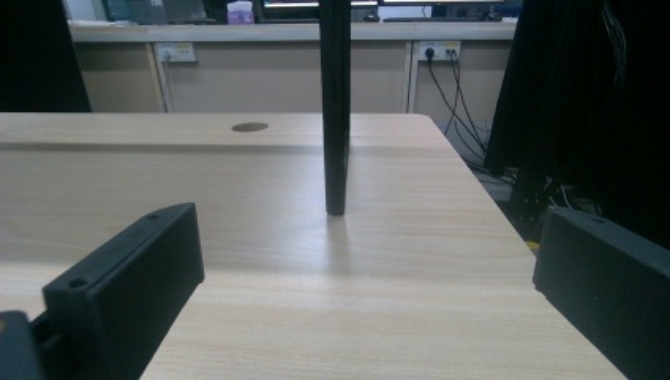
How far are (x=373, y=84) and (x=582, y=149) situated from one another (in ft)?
2.811

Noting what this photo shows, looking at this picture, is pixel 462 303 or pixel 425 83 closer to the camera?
pixel 462 303

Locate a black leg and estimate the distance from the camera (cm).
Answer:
(335, 111), 21.8 cm

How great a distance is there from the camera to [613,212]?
1.133m

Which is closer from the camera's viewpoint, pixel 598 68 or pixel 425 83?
pixel 598 68

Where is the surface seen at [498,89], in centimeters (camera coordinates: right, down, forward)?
(73.9, -45.5, 154.7)

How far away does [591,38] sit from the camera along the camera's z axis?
108.9cm

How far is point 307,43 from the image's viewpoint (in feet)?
5.294

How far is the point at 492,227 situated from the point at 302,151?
8.24 inches

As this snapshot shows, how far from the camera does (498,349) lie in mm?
139

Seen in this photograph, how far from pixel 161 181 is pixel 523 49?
4.220 feet

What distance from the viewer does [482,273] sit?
0.182 m

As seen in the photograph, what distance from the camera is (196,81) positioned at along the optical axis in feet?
5.651

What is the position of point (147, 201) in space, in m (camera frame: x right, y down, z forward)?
(-0.146, 0.009, 0.268)

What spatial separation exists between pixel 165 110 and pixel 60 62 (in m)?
0.516

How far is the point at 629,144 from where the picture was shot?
1060 mm

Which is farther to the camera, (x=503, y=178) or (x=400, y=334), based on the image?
(x=503, y=178)

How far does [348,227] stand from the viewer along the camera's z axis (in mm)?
227
